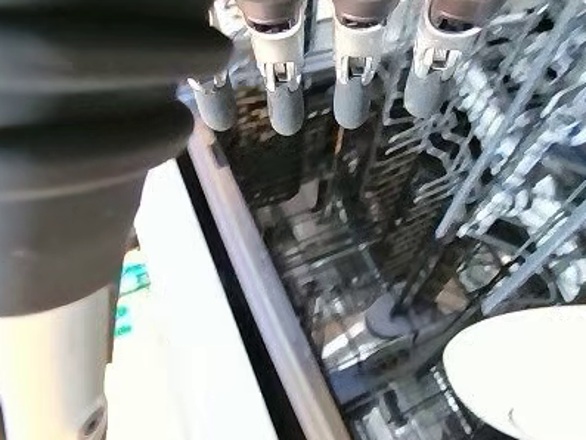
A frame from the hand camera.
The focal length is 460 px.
Q: Range to pixel (73,266)?
A: I'd estimate 56mm.
Q: Find the distance between pixel (43,414) and the camera.
A: Approximately 70mm.
Q: How far would I have to move to get from pixel (3,383) to pixel (67,384) in a straight line?
A: Roughly 8mm.
Q: Pixel (67,384) or pixel (282,93), which one's closer?
A: Pixel (67,384) is the nearer one.
Q: Pixel (3,383) closer than 50mm to the lens? Reply YES or NO.
A: NO.
